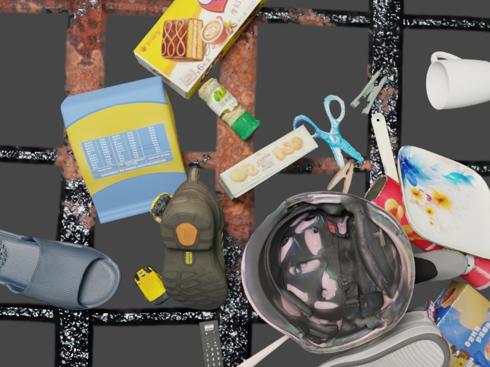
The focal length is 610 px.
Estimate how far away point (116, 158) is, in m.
0.902
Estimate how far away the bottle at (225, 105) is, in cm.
99.3
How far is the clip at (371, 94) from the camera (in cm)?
102.6
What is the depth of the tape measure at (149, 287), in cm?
94.5
